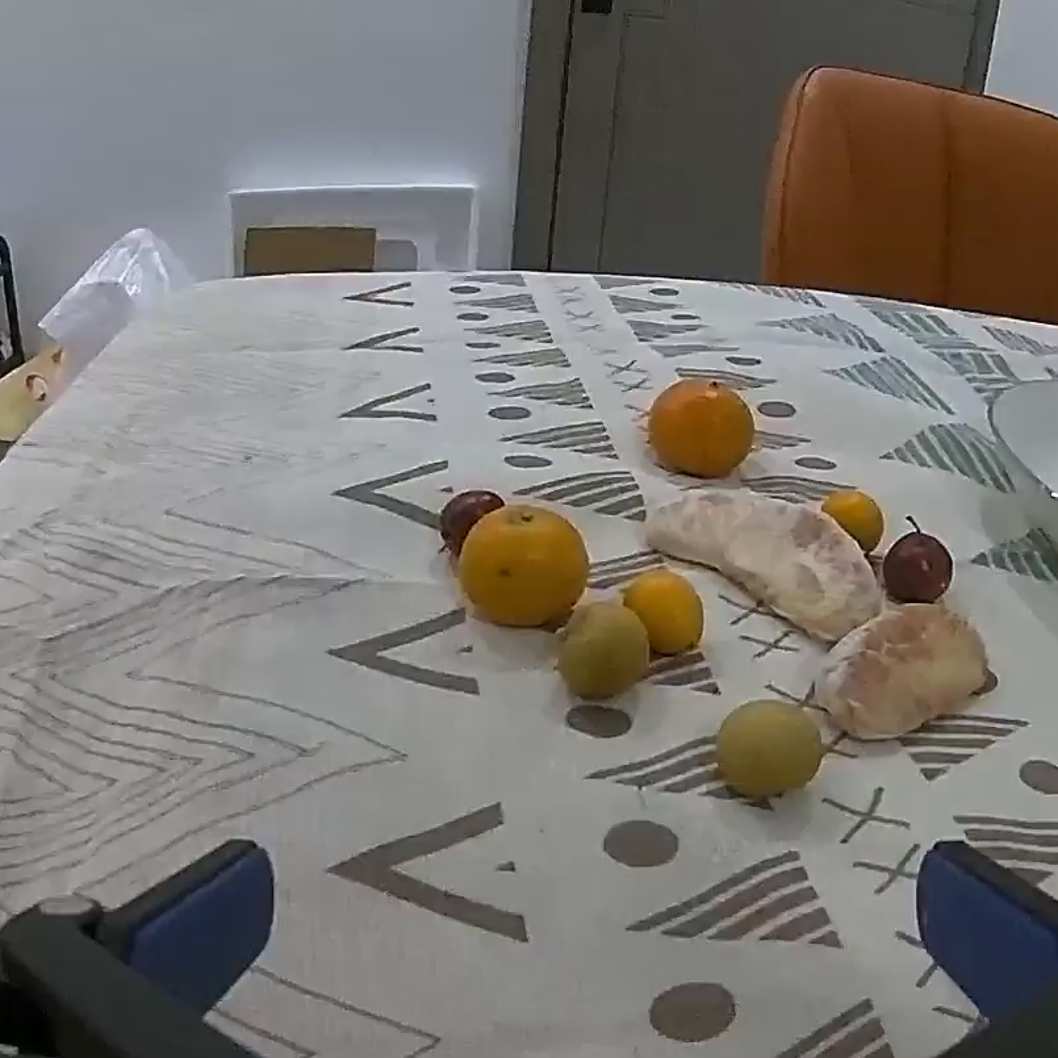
<question>What's bigger in reality, the small orange near 519,561 or the yellow-green fruit near 768,751?</question>
<answer>The small orange</answer>
<question>If the yellow-green fruit near 768,751 were picked up and set down at the small orange near 519,561, which way would it have moved across the image: left or right?</question>
<answer>Left</answer>
<question>As the image shows it, is the dark red fruit near 476,502 left or right of the yellow-green fruit near 768,751?</question>
<answer>Left</answer>
